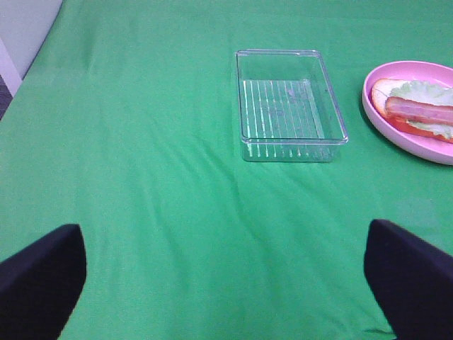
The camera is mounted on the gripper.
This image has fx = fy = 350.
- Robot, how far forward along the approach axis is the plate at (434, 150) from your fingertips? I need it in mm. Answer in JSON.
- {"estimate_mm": 319}
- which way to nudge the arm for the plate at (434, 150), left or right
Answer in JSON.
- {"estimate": "right"}
